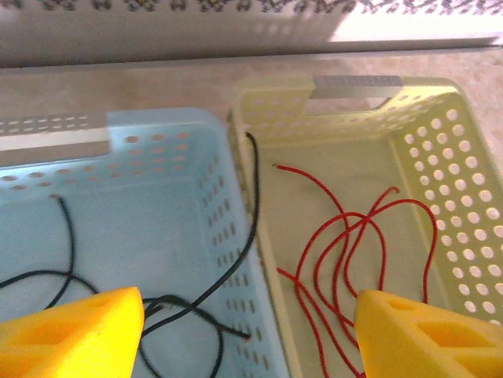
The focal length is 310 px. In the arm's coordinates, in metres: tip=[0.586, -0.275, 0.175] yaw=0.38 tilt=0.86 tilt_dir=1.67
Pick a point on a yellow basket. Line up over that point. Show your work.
Yellow basket: at (440, 118)
Where the gripper would land: (189, 306)
Offset right in the picture ≈ 0.207 m
Offset up in the picture ≈ 0.160 m
Picture right, in the arm's axes = (cos(yaw), sin(yaw)) = (cos(0.38), sin(0.38)) = (0.929, 0.371)
Picture up, in the arm's axes = (-sin(yaw), cos(yaw)) = (-0.371, 0.929)
Move = offset right * picture right + offset up * picture up = 0.207 * (0.929, 0.371) + 0.160 * (-0.371, 0.929) = (0.133, 0.225) m
Goal = tip + move = (0.586, -0.275) + (0.133, 0.225) = (0.719, -0.050) m
Length of the move = sqrt(0.133^2 + 0.225^2) = 0.261 m
Lined up already (within 0.02 m)? 0.261 >= 0.02, so no
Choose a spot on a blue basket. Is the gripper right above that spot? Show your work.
Blue basket: at (158, 134)
Where the gripper would land: (189, 306)
Offset right in the picture ≈ -0.033 m
Offset up in the picture ≈ 0.095 m
Picture right, in the arm's axes = (cos(yaw), sin(yaw)) = (cos(0.38), sin(0.38)) = (0.929, 0.371)
Picture up, in the arm's axes = (-sin(yaw), cos(yaw)) = (-0.371, 0.929)
Move = offset right * picture right + offset up * picture up = -0.033 * (0.929, 0.371) + 0.095 * (-0.371, 0.929) = (-0.066, 0.076) m
Goal = tip + move = (0.586, -0.275) + (-0.066, 0.076) = (0.520, -0.199) m
Length of the move = sqrt((-0.066)^2 + 0.076^2) = 0.101 m
Lined up (within 0.02 m)? 0.101 >= 0.02, so no
